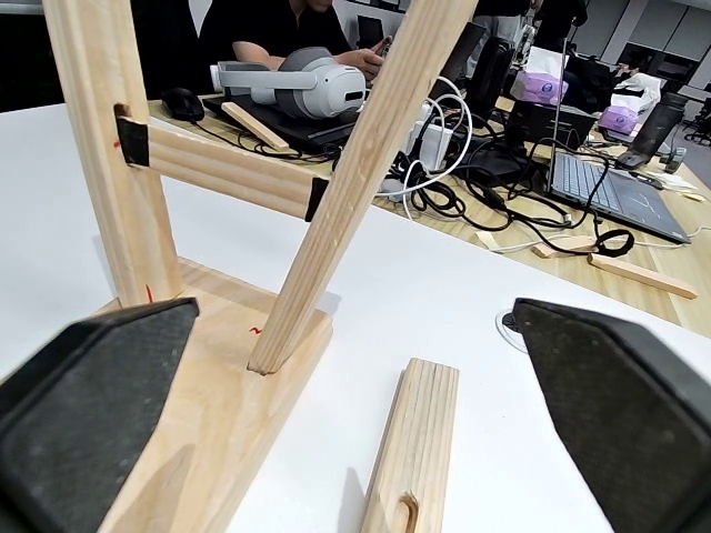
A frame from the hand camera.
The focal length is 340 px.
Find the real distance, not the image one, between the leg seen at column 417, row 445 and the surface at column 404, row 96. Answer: About 174 millimetres
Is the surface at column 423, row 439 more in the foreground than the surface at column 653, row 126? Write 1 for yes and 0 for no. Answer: 1
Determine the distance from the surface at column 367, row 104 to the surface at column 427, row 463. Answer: About 179 millimetres
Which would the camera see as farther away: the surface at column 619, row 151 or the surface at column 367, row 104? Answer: The surface at column 619, row 151
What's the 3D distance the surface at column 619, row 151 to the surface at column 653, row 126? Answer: About 119 millimetres
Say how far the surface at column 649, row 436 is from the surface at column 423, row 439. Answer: About 156 millimetres
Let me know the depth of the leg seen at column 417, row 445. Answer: About 190 millimetres
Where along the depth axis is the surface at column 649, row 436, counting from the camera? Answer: About 52 millimetres
